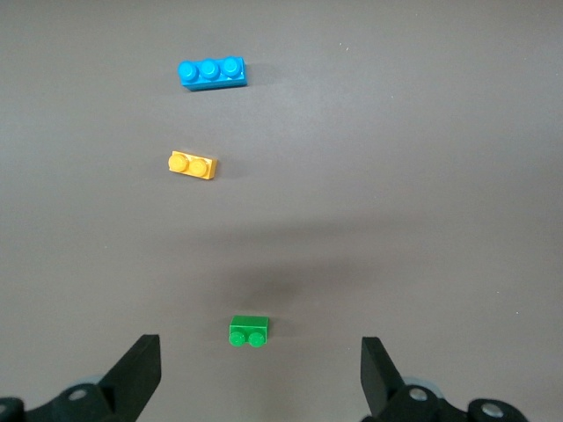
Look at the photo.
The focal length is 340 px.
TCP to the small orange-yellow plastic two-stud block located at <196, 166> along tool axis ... 35.7 centimetres
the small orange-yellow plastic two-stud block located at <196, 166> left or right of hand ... left
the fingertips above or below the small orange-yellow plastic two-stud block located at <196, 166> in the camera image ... below
